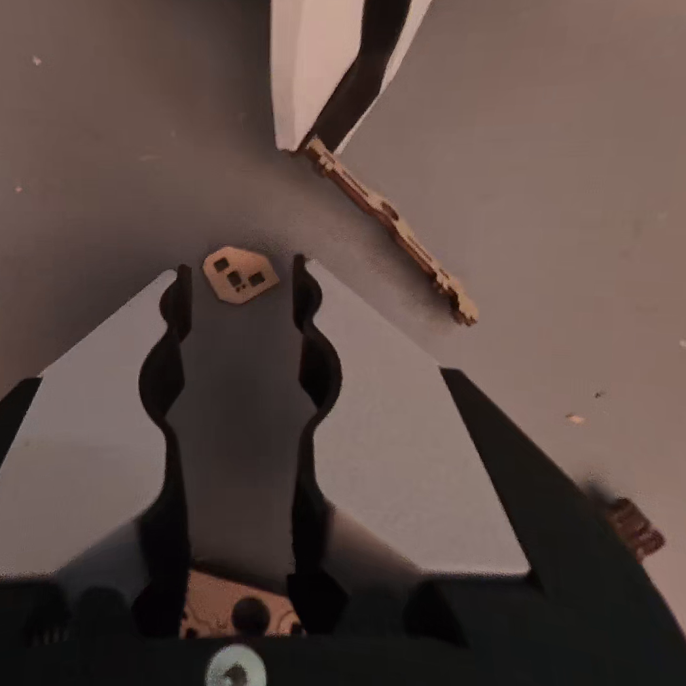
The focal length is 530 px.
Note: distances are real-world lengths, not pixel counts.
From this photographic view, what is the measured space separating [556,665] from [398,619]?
1.6 cm

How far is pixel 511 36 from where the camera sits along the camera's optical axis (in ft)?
0.594

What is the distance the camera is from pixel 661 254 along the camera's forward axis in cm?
17.8

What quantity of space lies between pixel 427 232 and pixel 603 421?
74mm

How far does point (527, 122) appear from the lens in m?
0.178

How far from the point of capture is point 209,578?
0.481 feet

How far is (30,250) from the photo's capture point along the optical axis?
0.153m

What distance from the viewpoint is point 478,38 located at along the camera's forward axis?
180 mm

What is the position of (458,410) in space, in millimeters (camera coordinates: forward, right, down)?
(92, 17, 10)

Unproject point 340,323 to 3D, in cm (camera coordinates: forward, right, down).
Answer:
(11.0, -0.2, -0.5)

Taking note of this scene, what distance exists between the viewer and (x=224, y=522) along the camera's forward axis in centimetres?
15.3

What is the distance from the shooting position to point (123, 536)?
0.213 ft

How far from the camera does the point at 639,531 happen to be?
0.513 ft

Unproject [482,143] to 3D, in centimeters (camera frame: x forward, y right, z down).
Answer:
(17.6, 4.2, -6.4)
